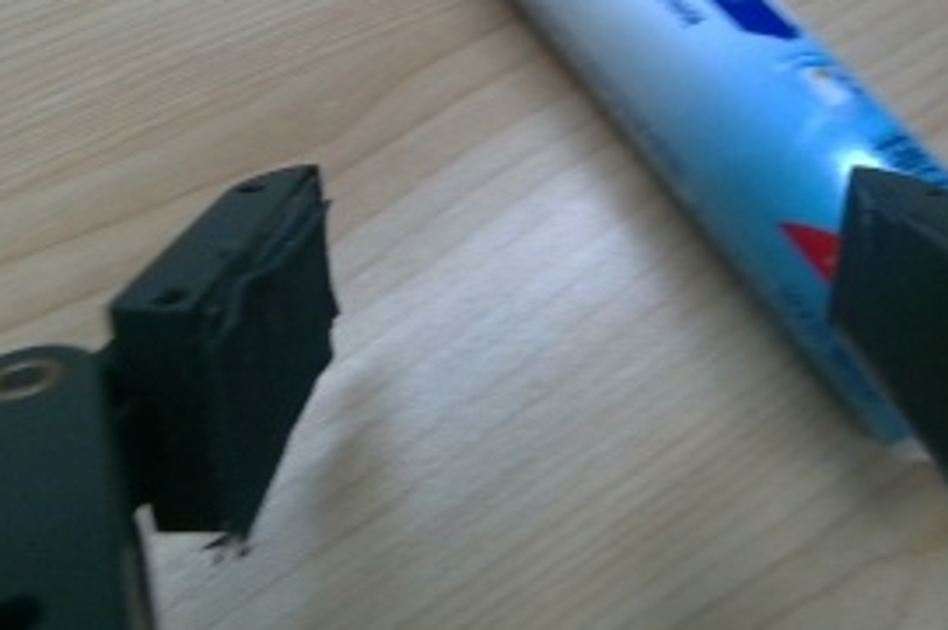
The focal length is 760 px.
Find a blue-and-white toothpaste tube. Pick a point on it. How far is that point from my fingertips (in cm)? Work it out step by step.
Where the fingertips would meet: at (603, 241), depth: about 11.2 cm
Blue-and-white toothpaste tube: at (753, 124), depth: about 13.0 cm
Forward = object depth - fingertip depth = 13.0 - 11.2 = 1.8 cm
Right of the fingertips: about 2.8 cm
Down from the fingertips: about -2.0 cm
Distance = sqrt(forward^2 + right^2 + down^2) = sqrt(1.8^2 + 2.8^2 + (-2.0)^2) = 3.9 cm
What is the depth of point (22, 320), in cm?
13.4
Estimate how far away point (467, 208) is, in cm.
15.3
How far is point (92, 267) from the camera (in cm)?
13.9
